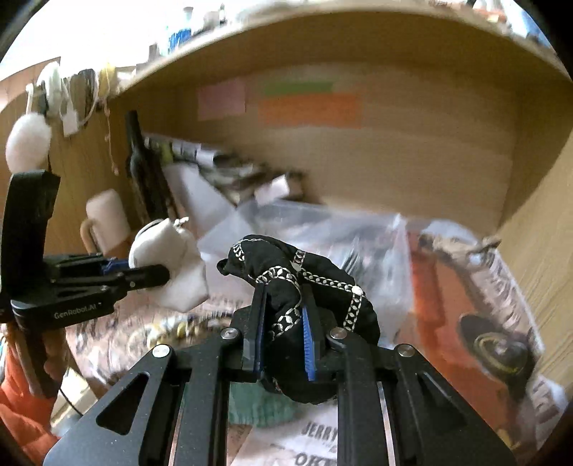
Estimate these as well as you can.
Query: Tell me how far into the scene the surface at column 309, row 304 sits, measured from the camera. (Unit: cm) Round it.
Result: 10 cm
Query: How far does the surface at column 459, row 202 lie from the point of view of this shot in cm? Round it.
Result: 31 cm
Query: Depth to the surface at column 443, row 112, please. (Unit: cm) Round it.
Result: 25 cm
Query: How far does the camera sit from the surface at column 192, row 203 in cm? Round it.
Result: 38 cm
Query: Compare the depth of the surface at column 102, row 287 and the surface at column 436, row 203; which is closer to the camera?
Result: the surface at column 102, row 287
